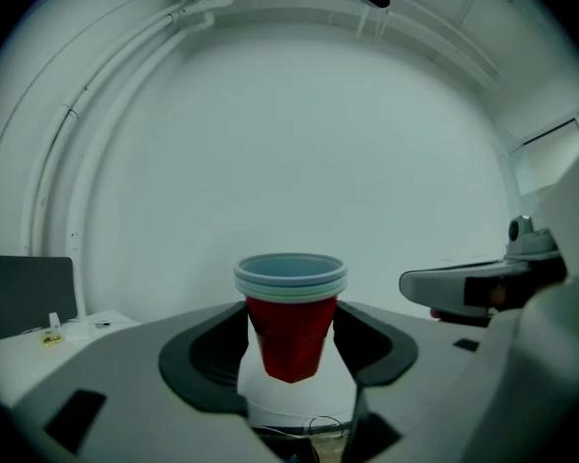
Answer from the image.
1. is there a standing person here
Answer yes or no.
No
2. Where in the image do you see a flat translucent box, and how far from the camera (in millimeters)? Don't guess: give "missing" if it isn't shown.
missing
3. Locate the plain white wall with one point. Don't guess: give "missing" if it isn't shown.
303,155
